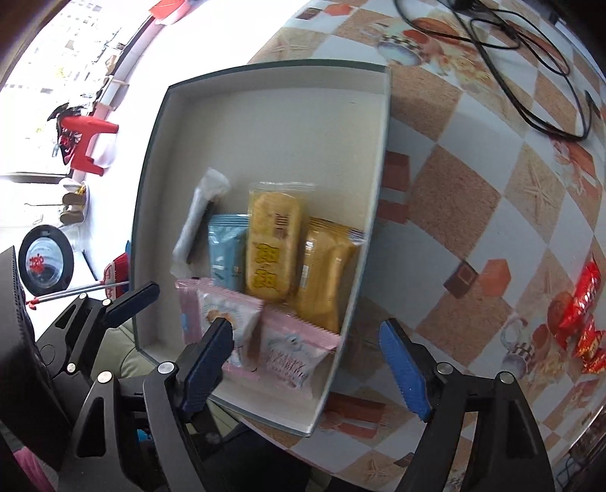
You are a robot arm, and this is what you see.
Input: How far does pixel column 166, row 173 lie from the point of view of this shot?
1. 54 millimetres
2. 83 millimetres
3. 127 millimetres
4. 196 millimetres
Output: 4. 196 millimetres
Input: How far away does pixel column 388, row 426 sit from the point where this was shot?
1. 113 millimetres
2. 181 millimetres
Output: 2. 181 millimetres
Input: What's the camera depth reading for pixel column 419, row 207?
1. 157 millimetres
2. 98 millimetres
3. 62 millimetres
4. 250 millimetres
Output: 1. 157 millimetres
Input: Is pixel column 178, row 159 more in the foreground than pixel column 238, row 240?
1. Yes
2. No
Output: 2. No
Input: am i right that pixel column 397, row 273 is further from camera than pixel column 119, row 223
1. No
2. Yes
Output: 1. No
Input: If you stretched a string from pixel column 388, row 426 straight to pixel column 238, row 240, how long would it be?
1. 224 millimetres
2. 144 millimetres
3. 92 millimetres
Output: 1. 224 millimetres
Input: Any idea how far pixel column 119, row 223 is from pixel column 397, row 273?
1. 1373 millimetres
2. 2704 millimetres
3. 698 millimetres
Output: 1. 1373 millimetres
